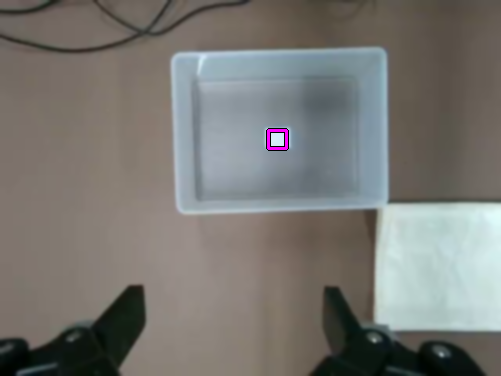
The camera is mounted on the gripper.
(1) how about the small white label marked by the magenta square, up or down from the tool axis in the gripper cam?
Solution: up
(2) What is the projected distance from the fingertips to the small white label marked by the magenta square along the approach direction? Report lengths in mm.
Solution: 419 mm
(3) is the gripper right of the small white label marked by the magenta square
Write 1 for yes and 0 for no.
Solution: 0
